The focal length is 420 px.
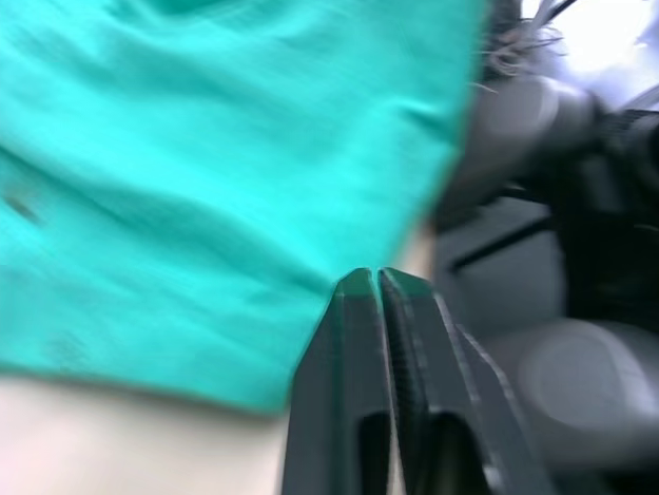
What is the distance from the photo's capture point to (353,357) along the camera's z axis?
63mm

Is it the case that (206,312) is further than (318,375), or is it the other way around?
(206,312)

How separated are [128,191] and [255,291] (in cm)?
5.1

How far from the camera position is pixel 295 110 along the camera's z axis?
0.428 feet

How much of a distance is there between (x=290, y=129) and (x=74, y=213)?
0.228 feet

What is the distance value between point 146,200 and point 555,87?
348 millimetres

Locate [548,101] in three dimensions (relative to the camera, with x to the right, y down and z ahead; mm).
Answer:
(176, -117, 332)

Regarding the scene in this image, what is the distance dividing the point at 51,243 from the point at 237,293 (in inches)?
2.35

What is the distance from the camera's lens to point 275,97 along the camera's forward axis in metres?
0.131

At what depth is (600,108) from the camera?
34.6cm

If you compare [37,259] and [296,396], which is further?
[37,259]

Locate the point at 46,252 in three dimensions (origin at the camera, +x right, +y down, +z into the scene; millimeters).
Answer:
(-80, 1, 117)

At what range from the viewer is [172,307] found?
0.106 m

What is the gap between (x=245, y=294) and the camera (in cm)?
10.5

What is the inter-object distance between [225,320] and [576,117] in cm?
35.0

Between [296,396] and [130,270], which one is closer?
[296,396]

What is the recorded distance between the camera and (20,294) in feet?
0.372

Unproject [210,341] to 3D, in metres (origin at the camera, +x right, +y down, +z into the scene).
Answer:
(-0.029, 0.023, 0.102)

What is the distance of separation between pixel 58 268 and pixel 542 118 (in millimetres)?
344

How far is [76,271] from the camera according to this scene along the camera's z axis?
113 millimetres

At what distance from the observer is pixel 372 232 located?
11.4cm
